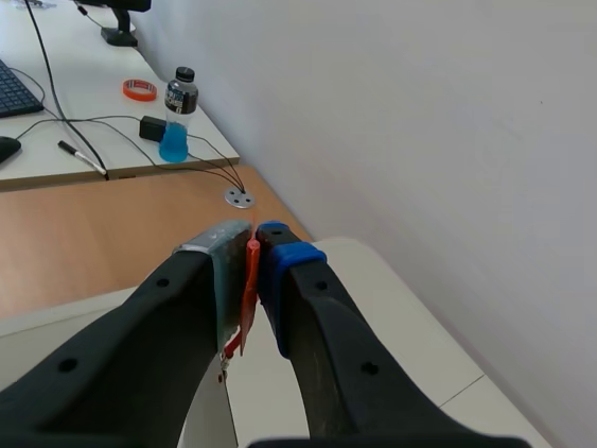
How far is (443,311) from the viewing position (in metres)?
0.734

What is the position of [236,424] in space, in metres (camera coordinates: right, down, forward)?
(-0.059, 0.192, 0.394)

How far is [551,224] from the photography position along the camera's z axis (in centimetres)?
57.2

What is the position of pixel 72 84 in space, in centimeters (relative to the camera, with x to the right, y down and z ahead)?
(-62.9, -38.8, 113.8)

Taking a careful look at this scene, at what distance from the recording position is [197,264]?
9.7 centimetres

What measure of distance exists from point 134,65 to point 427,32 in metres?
1.025

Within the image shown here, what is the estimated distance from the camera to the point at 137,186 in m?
0.930

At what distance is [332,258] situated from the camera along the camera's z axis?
2.008 feet

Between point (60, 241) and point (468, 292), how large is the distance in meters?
0.728

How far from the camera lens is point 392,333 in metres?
0.542

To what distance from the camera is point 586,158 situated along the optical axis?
1.726 feet

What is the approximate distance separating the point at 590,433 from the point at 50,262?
884 millimetres

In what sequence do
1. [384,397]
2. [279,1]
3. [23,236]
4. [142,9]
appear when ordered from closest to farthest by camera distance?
[384,397] → [23,236] → [279,1] → [142,9]

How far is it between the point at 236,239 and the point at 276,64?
94.5cm

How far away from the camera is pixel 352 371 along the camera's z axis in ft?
0.213

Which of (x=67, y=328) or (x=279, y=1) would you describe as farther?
(x=279, y=1)

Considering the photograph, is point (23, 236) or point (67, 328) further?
point (23, 236)
